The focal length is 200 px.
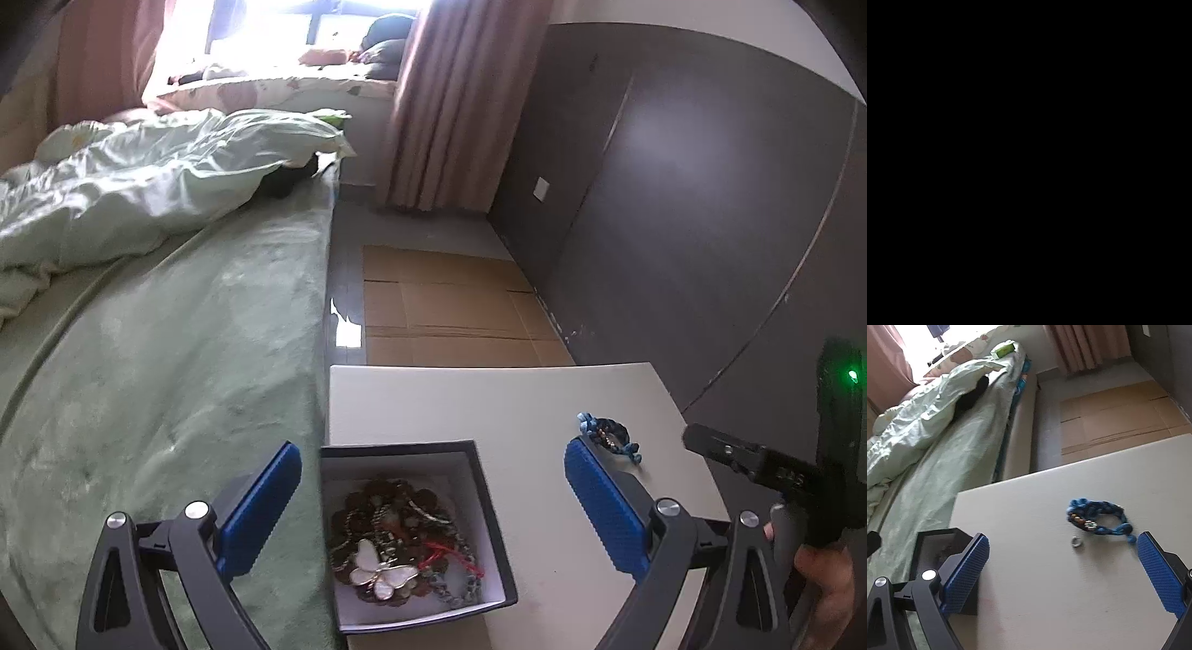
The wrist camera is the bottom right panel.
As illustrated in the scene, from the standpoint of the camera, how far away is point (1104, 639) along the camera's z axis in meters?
0.15

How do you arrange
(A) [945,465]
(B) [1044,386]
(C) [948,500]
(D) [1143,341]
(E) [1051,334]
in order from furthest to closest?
(B) [1044,386] → (E) [1051,334] → (D) [1143,341] → (A) [945,465] → (C) [948,500]

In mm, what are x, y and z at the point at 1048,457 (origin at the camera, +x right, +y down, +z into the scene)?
(96, -153, 996)

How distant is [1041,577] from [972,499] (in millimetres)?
205

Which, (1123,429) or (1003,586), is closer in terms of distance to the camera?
(1003,586)

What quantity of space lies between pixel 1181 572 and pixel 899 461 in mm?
822

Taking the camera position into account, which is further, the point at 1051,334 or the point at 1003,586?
the point at 1051,334

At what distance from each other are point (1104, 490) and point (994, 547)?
7.00 inches

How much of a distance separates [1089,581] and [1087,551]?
37 millimetres

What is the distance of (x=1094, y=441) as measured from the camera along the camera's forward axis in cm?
91.2

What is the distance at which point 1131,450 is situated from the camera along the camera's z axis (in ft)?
0.84

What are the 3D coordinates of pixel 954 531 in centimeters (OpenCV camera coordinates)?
(-10.6, 6.1, 25.6)

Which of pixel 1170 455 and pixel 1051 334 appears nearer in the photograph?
pixel 1170 455

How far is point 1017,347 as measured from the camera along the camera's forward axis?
3.510ft

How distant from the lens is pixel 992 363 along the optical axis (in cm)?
67.4

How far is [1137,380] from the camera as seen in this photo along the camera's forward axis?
1.03 metres

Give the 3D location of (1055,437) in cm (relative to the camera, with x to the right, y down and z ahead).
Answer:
(14.3, -28.0, 106.1)

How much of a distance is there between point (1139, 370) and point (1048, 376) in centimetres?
77.2

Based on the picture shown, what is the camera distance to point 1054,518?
0.856 ft

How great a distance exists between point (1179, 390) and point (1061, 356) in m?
0.93

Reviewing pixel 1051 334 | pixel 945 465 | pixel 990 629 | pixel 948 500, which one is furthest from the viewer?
pixel 1051 334

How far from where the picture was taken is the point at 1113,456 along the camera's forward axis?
10.53 inches

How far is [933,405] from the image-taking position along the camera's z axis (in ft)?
2.34
